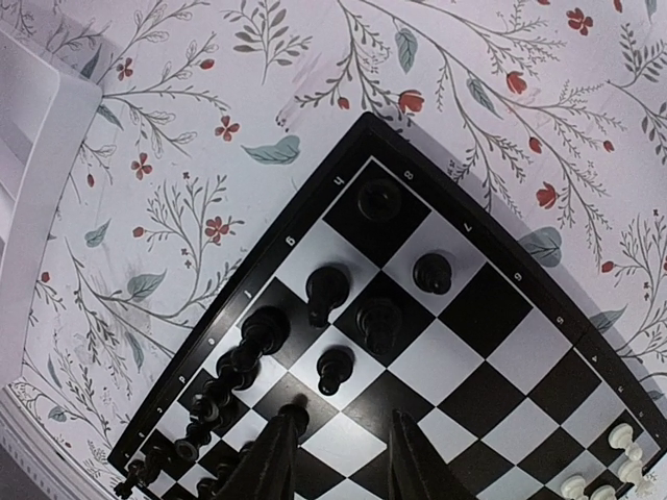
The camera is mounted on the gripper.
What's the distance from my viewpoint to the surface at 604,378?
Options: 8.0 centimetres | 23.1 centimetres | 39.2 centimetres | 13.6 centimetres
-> 13.6 centimetres
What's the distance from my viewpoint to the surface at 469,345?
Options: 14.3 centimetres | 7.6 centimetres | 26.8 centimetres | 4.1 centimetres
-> 14.3 centimetres
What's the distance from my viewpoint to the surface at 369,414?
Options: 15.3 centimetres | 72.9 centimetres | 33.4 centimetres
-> 15.3 centimetres
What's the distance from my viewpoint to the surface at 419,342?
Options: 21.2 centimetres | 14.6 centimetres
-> 14.6 centimetres
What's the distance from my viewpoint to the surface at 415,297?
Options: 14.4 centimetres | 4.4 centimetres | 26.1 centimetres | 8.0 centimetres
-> 14.4 centimetres
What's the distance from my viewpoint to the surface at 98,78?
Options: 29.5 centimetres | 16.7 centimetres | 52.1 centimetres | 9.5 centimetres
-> 16.7 centimetres
